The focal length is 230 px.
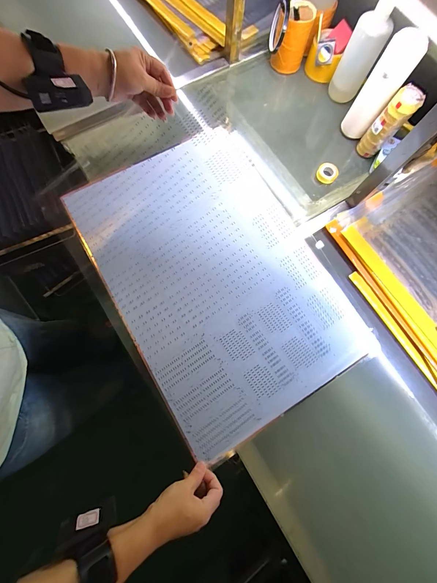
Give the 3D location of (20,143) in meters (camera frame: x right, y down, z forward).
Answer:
(-0.668, -0.499, 0.785)

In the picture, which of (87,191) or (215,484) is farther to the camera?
(87,191)

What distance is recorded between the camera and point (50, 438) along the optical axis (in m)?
0.497

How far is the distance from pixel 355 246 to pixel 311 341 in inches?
9.07

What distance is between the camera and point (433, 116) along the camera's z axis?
332 millimetres

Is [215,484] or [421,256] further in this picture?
[421,256]

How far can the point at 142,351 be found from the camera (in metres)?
0.444

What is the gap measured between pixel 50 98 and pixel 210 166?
24.7 centimetres

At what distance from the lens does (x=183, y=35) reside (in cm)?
57.5

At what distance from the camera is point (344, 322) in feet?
1.535

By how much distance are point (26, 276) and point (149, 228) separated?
0.753m

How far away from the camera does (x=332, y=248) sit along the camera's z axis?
509 millimetres

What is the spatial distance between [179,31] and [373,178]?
1.952ft

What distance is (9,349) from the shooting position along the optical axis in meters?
0.322

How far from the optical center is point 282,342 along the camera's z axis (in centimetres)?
45.8

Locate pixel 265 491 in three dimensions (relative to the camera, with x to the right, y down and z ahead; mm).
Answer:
(82, 344, 400)

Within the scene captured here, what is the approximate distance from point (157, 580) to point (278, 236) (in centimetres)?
158.4

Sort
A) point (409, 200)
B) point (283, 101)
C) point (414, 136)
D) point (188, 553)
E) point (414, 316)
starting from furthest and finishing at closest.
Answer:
point (188, 553) → point (283, 101) → point (409, 200) → point (414, 316) → point (414, 136)

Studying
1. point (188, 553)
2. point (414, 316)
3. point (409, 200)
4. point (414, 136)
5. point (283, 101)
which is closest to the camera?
point (414, 136)

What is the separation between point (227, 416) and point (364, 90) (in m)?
0.724

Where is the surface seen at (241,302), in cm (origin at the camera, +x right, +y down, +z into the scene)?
(4.6, 2.3, 46.9)

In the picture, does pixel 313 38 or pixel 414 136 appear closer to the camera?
pixel 414 136

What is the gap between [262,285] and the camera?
1.548ft
